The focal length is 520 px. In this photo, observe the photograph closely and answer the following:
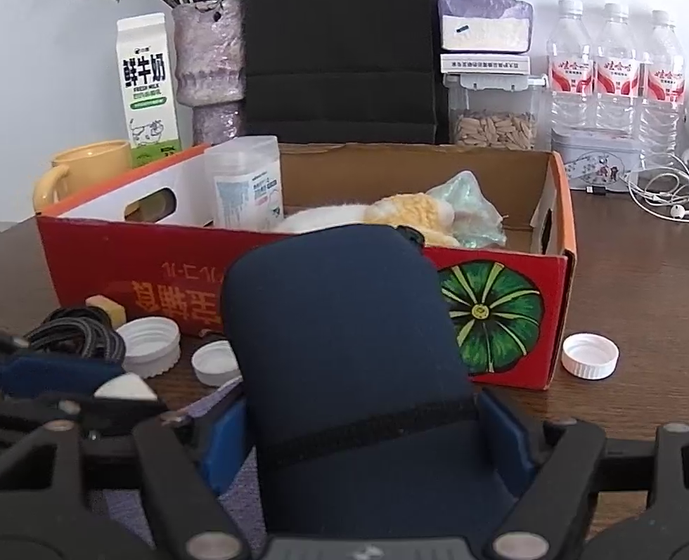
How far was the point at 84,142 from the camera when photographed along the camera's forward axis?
93.7 centimetres

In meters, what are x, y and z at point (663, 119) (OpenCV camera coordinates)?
(0.405, -0.205, 0.555)

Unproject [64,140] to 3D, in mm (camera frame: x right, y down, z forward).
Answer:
(-587, -286, 951)

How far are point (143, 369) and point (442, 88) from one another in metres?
0.495

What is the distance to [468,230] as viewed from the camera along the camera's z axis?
0.347 meters

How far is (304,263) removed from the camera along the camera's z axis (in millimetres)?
145

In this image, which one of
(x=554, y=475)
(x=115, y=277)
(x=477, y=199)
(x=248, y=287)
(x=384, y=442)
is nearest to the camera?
(x=554, y=475)

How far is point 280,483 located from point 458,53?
530mm

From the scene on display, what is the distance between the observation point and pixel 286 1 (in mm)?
602

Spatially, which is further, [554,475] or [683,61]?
[683,61]

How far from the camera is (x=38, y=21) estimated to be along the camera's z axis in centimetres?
85.7

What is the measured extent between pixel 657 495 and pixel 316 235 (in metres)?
0.114

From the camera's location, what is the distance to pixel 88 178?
19.61 inches

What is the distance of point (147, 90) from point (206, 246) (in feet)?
1.638

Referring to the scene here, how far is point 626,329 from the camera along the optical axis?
0.916 ft

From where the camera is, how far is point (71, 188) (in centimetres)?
49.5

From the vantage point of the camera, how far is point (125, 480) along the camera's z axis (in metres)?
0.086

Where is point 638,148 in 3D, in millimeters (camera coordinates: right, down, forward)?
(335, -150, 518)

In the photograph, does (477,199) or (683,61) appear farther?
(683,61)

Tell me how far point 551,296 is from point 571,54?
1.669 feet

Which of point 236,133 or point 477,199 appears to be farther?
point 236,133

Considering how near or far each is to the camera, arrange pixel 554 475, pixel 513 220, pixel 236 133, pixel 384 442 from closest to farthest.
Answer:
pixel 554 475, pixel 384 442, pixel 513 220, pixel 236 133

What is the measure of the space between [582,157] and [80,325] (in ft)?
1.706
